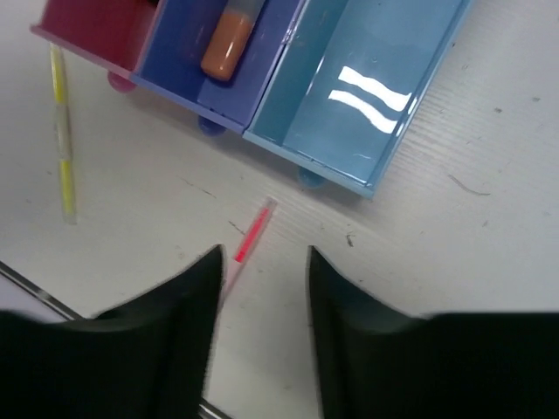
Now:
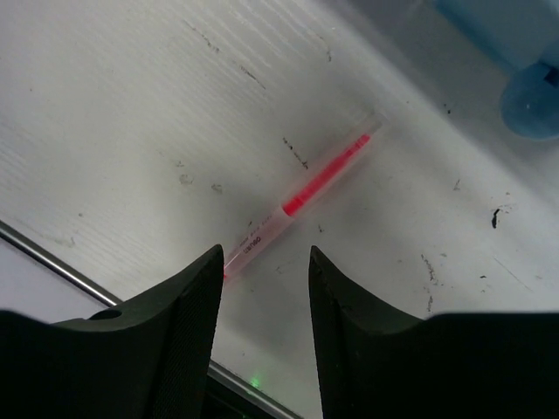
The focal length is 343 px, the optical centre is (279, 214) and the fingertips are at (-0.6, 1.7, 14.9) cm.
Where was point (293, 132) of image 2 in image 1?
[233, 216]
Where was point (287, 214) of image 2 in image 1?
[238, 261]
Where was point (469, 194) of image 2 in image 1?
[330, 229]
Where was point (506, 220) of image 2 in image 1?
[356, 240]
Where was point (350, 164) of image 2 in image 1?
[264, 226]
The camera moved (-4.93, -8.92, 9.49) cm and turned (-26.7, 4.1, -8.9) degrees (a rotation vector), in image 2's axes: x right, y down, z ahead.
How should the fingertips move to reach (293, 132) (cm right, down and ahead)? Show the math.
Same point in image 1: (233, 216)
Lens distortion: small
Without the rotation = (233, 216) rotated by (26.7, -4.1, 8.9) degrees = (214, 33)
Disparity in y = 33 - 132 = -99 px
Pixels from centre = 33 - 214 = -181 px
Depth = (focal length * move down - pixels from centre * move ahead) / disparity = (343 * (-8.92) - (-181) * 9.49) / (-99) = (-3059.56 - (-1717.69)) / (-99) = -1341.87 / (-99) = 13.6 cm
Right of the camera = (x - centre x) * depth / focal length = (293 - 279) * 13.6 / 343 = 0.6 cm
Down from the camera = (y - centre y) * depth / focal length = (132 - 214) * 13.6 / 343 = -3.3 cm
Offset = (right, down, depth) - fingertips = (0.6, -3.3, 13.6) - (-0.6, 1.7, 14.9) = (1.2, -5.0, -1.3) cm
Between the fingers? no
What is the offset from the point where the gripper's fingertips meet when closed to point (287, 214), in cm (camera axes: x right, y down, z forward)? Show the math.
Same point in image 1: (238, 261)
Lens distortion: small
Without the rotation = (238, 261) rotated by (26.7, -4.1, 8.9) degrees = (216, 87)
Disparity in y = 87 - 214 = -127 px
Pixels from centre = 87 - 214 = -127 px
Depth = (focal length * move down - pixels from centre * move ahead) / disparity = (343 * (-8.92) - (-127) * 9.49) / (-127) = (-3059.56 - (-1205.23)) / (-127) = -1854.33 / (-127) = 14.6 cm
Right of the camera = (x - centre x) * depth / focal length = (287 - 279) * 14.6 / 343 = 0.3 cm
Down from the camera = (y - centre y) * depth / focal length = (214 - 214) * 14.6 / 343 = 0.0 cm
Offset = (right, down, depth) - fingertips = (0.3, 0.0, 14.6) - (-0.6, 1.7, 14.9) = (0.9, -1.7, -0.3) cm
Between the fingers? maybe
